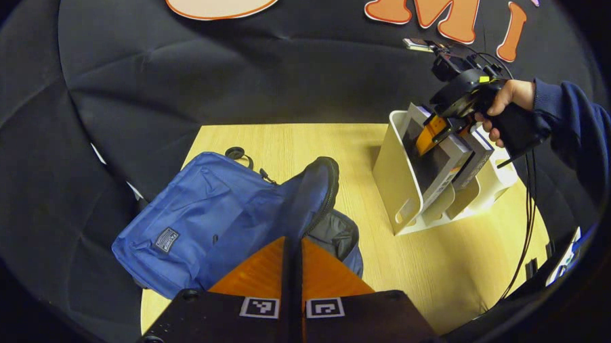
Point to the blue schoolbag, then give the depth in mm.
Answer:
(206, 219), 320 mm

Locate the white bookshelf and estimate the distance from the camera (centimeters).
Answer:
(397,178), 44.2 centimeters

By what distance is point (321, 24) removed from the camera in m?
0.37

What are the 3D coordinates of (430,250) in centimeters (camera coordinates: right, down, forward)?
(28.8, 21.3, 41.0)

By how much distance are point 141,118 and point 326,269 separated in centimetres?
69.6

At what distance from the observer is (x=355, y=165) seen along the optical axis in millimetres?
583

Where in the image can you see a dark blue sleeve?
(576, 116)

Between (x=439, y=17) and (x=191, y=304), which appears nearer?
(x=191, y=304)

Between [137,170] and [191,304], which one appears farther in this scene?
[137,170]

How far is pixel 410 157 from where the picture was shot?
409 millimetres

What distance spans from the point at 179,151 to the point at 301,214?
0.71 meters

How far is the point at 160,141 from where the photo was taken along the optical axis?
61.5 cm

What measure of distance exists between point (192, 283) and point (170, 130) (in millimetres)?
571

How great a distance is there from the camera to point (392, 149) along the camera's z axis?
1.488 feet

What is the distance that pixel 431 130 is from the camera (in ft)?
1.00

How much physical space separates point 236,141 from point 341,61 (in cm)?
40.2

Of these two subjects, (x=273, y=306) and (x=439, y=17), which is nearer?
(x=273, y=306)

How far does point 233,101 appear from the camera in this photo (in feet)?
1.89

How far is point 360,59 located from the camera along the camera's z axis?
18.46 inches

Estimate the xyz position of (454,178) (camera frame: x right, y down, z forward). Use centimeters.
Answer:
(30.5, 2.6, 36.9)

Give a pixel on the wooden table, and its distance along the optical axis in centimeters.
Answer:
(436, 266), 38.4 centimeters
